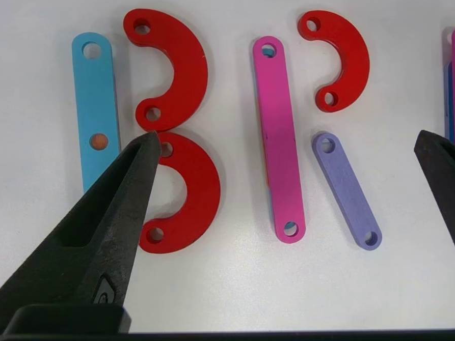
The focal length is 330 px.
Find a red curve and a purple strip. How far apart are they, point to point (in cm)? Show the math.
Red curve: pixel (347, 58), depth ≈ 22.3 cm
Purple strip: pixel (347, 191), depth ≈ 22.2 cm
Gap across the image ≈ 9.0 cm
Depth gap = 22.3 − 22.2 = 0.1 cm
Total distance = √(gap across the image² + depth gap²) = √(9.0² + 0.1²) = 9.0 cm
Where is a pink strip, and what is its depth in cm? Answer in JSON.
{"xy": [278, 137], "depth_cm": 21.0}
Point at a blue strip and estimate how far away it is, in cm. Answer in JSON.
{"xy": [94, 106], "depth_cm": 18.0}
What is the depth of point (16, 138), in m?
0.182
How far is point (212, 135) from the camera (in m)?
0.208
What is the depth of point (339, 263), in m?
0.227
